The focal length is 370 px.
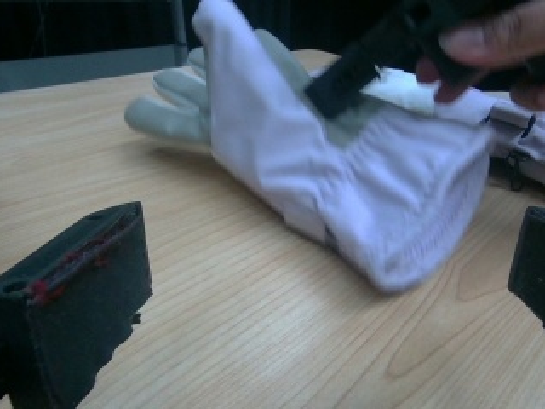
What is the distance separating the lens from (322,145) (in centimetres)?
20.5

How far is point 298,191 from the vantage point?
199mm

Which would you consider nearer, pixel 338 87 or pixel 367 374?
pixel 367 374

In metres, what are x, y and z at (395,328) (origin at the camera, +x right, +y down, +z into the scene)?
(0.054, 0.054, 0.157)

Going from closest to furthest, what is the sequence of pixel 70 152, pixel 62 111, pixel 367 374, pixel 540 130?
1. pixel 367 374
2. pixel 540 130
3. pixel 70 152
4. pixel 62 111

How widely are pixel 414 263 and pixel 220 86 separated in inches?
5.78

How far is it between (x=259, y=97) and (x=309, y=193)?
6.3 centimetres

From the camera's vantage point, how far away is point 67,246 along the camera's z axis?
6.8 centimetres

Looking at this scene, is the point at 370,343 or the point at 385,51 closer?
the point at 370,343

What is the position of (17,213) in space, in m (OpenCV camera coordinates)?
(-0.150, 0.005, 0.225)

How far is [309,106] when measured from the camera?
211mm

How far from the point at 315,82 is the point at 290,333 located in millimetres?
133

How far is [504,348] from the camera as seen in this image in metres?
0.15

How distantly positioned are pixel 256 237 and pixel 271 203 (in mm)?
23

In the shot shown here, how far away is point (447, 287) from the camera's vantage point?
17.8 cm

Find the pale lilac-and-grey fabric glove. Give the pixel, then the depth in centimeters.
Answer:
(343, 161), 20.2 centimeters

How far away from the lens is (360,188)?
0.19m

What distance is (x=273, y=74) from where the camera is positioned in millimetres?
212
